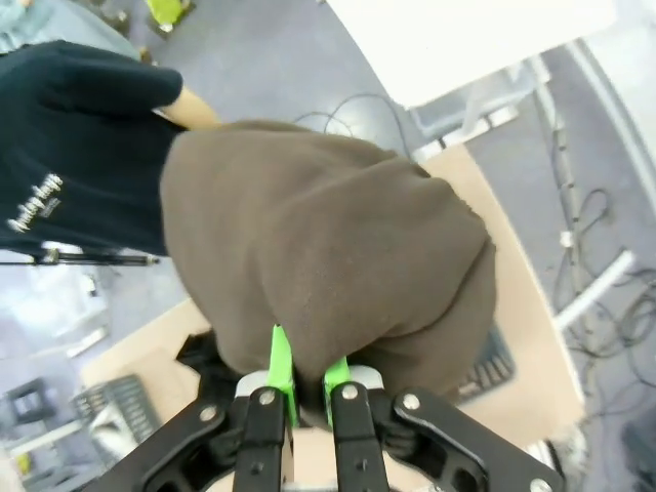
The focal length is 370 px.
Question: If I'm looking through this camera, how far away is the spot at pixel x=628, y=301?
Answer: around 1.26m

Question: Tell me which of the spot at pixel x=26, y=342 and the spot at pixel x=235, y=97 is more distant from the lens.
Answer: the spot at pixel x=26, y=342

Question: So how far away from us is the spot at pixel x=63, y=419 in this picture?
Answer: around 2.27m

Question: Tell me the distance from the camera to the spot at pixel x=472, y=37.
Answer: around 0.62m

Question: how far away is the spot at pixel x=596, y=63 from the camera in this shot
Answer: around 1.22m

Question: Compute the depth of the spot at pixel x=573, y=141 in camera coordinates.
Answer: around 1.31m

